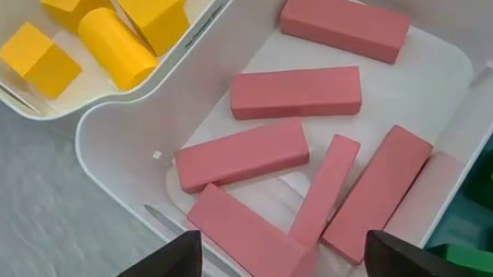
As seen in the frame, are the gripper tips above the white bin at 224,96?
Nope.
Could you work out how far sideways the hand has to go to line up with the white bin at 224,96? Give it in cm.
Left by 2.5 centimetres.
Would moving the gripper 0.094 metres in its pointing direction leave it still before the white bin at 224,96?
Yep.
